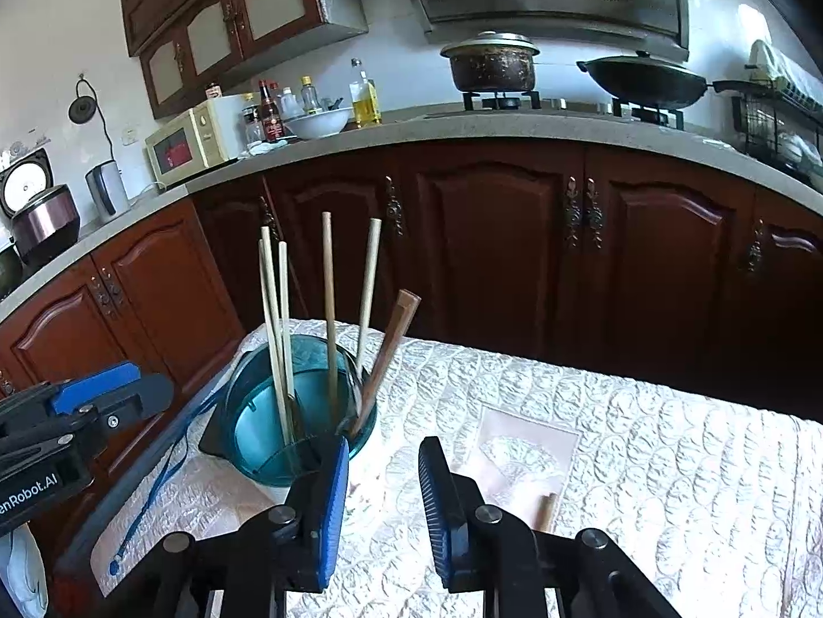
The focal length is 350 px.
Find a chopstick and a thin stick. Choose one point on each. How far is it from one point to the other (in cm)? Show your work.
Chopstick: pixel (407, 302), depth ≈ 18.6 cm
Thin stick: pixel (375, 222), depth ≈ 21.8 cm
Difference across the image ≈ 6.2 cm
Depth difference = 21.8 - 18.6 = 3.2 cm
Total distance = sqrt(difference across the image^2 + depth difference^2) = sqrt(6.2^2 + 3.2^2) = 7.0 cm
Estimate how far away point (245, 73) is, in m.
1.06
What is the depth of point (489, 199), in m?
0.65
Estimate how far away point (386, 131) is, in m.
0.63
